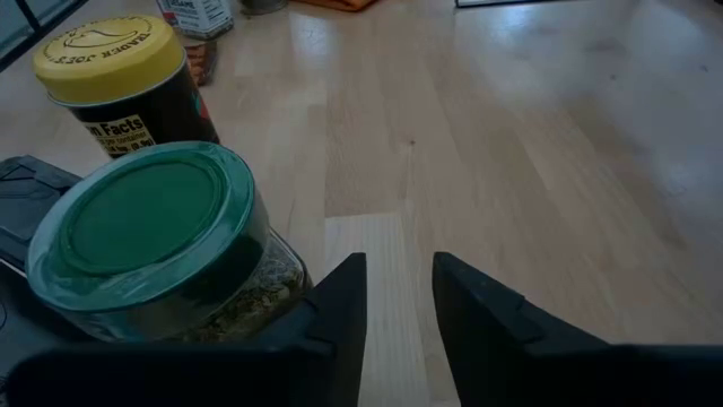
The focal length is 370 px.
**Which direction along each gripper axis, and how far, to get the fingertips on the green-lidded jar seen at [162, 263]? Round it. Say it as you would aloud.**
left by five centimetres, then up by two centimetres, then back by four centimetres

